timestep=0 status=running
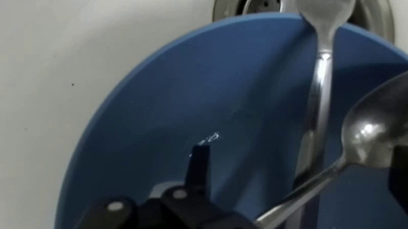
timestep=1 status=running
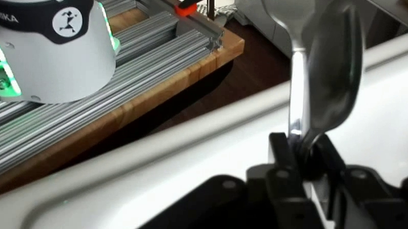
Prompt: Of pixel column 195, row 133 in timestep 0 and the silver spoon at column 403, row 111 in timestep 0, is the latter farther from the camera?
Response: no

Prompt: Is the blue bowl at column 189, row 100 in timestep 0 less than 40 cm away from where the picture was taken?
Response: yes

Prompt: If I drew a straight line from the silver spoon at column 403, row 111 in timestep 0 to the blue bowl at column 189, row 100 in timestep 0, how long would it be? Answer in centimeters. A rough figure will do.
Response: around 9 cm

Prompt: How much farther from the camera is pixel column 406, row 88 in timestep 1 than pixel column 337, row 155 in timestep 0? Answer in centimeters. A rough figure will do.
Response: 33 cm

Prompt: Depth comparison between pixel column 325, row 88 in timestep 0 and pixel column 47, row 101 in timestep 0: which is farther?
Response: pixel column 47, row 101 in timestep 0

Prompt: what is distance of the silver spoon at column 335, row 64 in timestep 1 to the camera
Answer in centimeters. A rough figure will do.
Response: around 14 cm

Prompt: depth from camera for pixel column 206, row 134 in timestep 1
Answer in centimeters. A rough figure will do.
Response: around 44 cm

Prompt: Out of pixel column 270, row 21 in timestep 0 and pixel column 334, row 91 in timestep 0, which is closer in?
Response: pixel column 270, row 21 in timestep 0

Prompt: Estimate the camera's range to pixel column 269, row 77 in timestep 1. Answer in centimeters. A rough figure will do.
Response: around 193 cm

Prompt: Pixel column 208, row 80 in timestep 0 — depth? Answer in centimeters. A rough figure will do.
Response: around 17 cm

